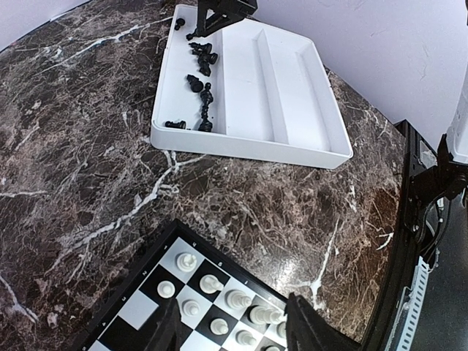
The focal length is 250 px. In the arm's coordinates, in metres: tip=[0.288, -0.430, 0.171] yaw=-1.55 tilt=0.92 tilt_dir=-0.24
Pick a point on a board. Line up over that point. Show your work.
Board: pixel (139, 281)
Where the gripper would land: (186, 300)
Error right in the picture ~ -0.043 m
Error up in the picture ~ 0.015 m
Picture right, in the arm's axes = (cos(yaw), sin(yaw)) = (cos(-1.55), sin(-1.55)) = (0.021, -1.000)
Picture up, in the arm's axes = (-sin(yaw), cos(yaw)) = (1.000, 0.021)
Move = error right * picture right + error up * picture up = -0.043 * (0.021, -1.000) + 0.015 * (1.000, 0.021) = (0.014, 0.043) m
New position = tip + move = (0.288, -0.430) + (0.014, 0.043) = (0.302, -0.387) m
Distance to move = sqrt(0.014**2 + 0.043**2) = 0.045 m
Lined up already (within 0.02 m)? 0.045 >= 0.02, so no
